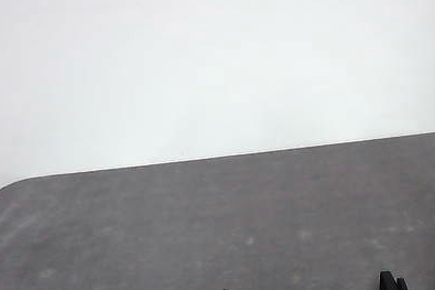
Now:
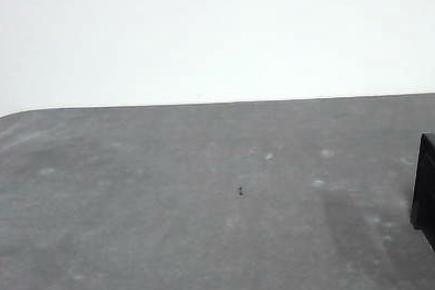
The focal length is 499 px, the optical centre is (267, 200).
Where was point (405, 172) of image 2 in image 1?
[376, 261]
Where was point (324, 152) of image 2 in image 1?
[302, 233]
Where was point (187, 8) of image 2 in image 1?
[163, 77]
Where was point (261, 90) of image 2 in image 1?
[242, 144]
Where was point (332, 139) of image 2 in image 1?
[309, 213]
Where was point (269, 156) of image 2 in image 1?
[250, 240]
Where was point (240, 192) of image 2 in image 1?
out of view
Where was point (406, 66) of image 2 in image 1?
[382, 112]
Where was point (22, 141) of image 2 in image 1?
[19, 229]
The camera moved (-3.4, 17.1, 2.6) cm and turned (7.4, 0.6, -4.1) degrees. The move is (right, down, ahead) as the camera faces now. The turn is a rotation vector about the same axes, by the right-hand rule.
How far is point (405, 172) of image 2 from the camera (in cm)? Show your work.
Match in image 1: (376, 261)
Lens distortion: small
Corrected for the turn = (376, 261) rotated by (-7.4, -0.6, 4.1) degrees = (366, 335)
Disparity in y = 335 - 172 = 163 px
Pixels from centre = 335 - 200 = 135 px
Depth = (focal length * move down - pixels from centre * move ahead) / disparity = (499 * 17.1 - 135 * 2.6) / 163 = (8532.9 - 351) / 163 = 8181.9 / 163 = 50.2 cm
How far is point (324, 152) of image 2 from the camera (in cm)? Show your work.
Match in image 1: (302, 233)
Lens distortion: small
Corrected for the turn = (302, 233) rotated by (-7.4, -0.6, 4.1) degrees = (292, 301)
Disparity in y = 301 - 152 = 149 px
Pixels from centre = 301 - 200 = 101 px
Depth = (focal length * move down - pixels from centre * move ahead) / disparity = (499 * 17.1 - 101 * 2.6) / 149 = (8532.9 - 262.6) / 149 = 8270.3 / 149 = 55.5 cm
